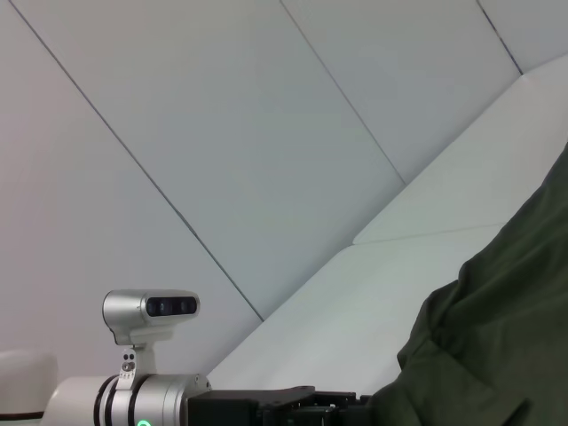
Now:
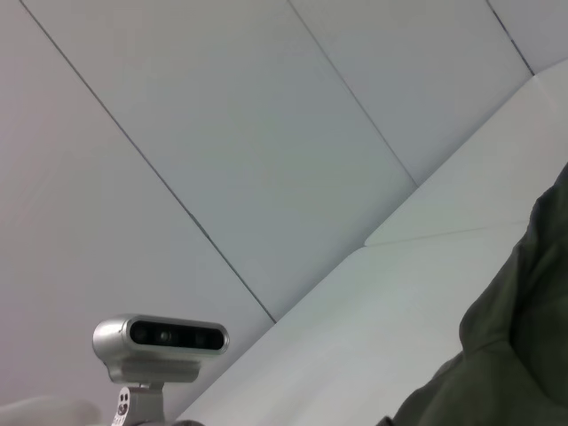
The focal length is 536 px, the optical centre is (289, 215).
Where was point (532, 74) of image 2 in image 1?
[520, 73]
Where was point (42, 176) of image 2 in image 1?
[26, 172]
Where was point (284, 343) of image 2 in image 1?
[271, 341]
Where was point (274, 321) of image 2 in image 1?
[262, 320]
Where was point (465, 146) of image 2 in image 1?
[454, 145]
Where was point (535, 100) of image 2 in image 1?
[523, 100]
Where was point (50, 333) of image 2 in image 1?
[34, 331]
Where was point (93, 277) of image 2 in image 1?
[79, 275]
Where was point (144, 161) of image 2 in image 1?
[131, 159]
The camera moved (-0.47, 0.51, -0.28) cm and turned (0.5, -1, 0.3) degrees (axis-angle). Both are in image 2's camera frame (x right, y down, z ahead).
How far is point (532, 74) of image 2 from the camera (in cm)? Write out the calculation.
Same point in image 1: (520, 73)
Lens distortion: small
Without the rotation = (520, 73) rotated by (-0.5, 1, -0.3) degrees = (530, 76)
Disparity in x = 530 − 532 = -2 px, too small to triangulate
Depth by eye ≈ 115.0 cm
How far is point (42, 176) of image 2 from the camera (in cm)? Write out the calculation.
Same point in image 1: (26, 172)
Lens distortion: small
Without the rotation = (26, 172) rotated by (-0.5, 1, -0.3) degrees = (37, 178)
Disparity in x = 37 − 42 = -5 px, too small to triangulate
Depth by eye ≈ 79.5 cm
